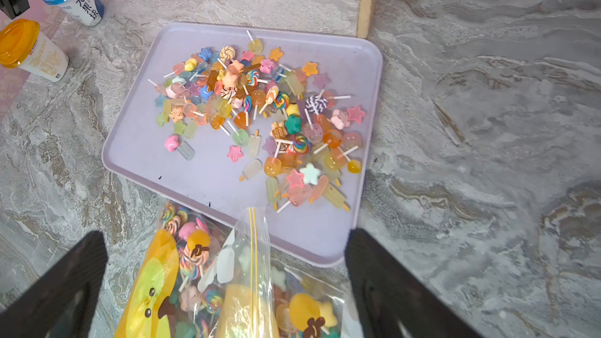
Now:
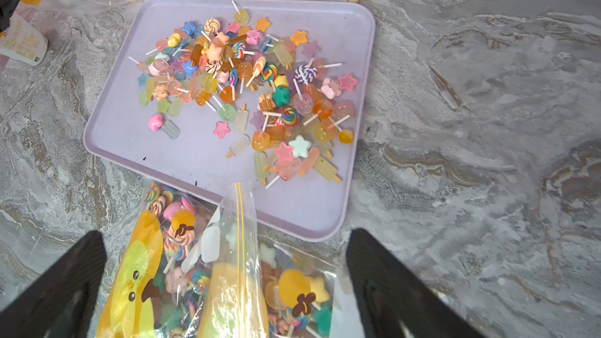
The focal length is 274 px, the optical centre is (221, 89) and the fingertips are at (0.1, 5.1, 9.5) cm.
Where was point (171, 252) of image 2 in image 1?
[186, 272]
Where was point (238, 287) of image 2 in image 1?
[251, 308]
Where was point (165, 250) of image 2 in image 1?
[180, 269]
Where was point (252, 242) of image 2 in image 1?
[265, 265]
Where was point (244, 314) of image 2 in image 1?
[257, 335]
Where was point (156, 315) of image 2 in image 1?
[172, 332]
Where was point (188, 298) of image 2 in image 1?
[201, 316]
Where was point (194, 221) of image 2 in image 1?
[209, 242]
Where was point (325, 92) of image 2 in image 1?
[334, 122]
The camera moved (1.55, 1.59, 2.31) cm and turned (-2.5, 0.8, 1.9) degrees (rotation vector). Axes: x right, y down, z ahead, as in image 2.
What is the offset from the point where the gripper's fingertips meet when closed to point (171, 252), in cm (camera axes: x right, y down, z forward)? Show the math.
Same point in image 1: (186, 272)
Lens distortion: small
With the camera's turn undone = (186, 272) rotated by (2.5, -0.8, -1.9) degrees = (189, 257)
Parallax in x = 189 − 171 = 18 px
Pixels from centre = 189 − 221 = -32 px
Depth = (focal length × move right − pixels from centre × move ahead) / parallax = (274 × 1.55 − (-32) × 2.31) / 18 = (424.7 − (-73.92)) / 18 = 498.62 / 18 = 27.7 cm
Right of the camera ≈ -5.0 cm
Down from the camera ≈ 15.4 cm
Offset = (right, down, depth) − fingertips = (-5.0, 15.4, 27.7) − (0.1, 5.1, 9.5) = (-5.1, 10.3, 18.2) cm
Would closing now pinch that exact spot? no
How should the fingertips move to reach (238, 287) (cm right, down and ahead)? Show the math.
Same point in image 1: (251, 308)
Lens distortion: small
With the camera's turn undone = (251, 308) rotated by (2.5, -0.8, -1.9) degrees = (253, 288)
Parallax in x = 253 − 238 = 15 px
Pixels from centre = 253 − 221 = 32 px
Depth = (focal length × move right − pixels from centre × move ahead) / parallax = (274 × 1.55 − 32 × 2.31) / 15 = (424.7 − 73.92) / 15 = 350.78 / 15 = 23.4 cm
Right of the camera ≈ 1.5 cm
Down from the camera ≈ 15.8 cm
Offset = (right, down, depth) − fingertips = (1.5, 15.8, 23.4) − (0.1, 5.1, 9.5) = (1.4, 10.7, 13.9) cm
Would closing now pinch that exact spot? no
